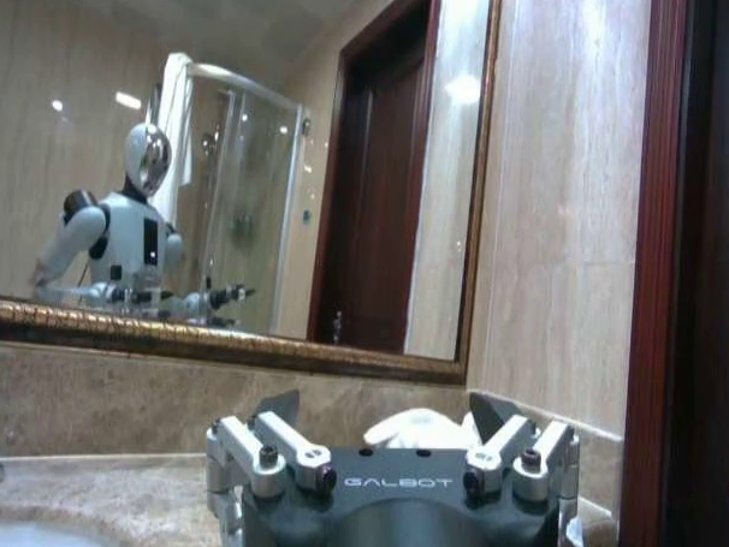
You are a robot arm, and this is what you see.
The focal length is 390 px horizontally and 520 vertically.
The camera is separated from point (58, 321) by 58.2cm.
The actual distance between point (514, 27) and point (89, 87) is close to 143.4cm.
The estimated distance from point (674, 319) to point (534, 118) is 52.9cm.
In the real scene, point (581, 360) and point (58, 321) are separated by 100.5cm, point to point.
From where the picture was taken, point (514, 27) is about 118.0cm away.
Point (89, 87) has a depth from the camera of 137.6cm.
